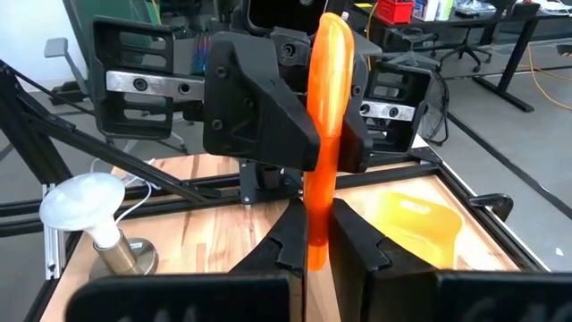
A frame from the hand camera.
Where along the depth axis is point (464, 141), counting from the camera?
Somewhere near 222.7 cm.
Please report the distance between the lens and point (100, 274).
The camera is 44.4 cm from point (100, 274).
Depth-wise, which is further back, point (408, 254) or point (120, 166)?
It's point (120, 166).
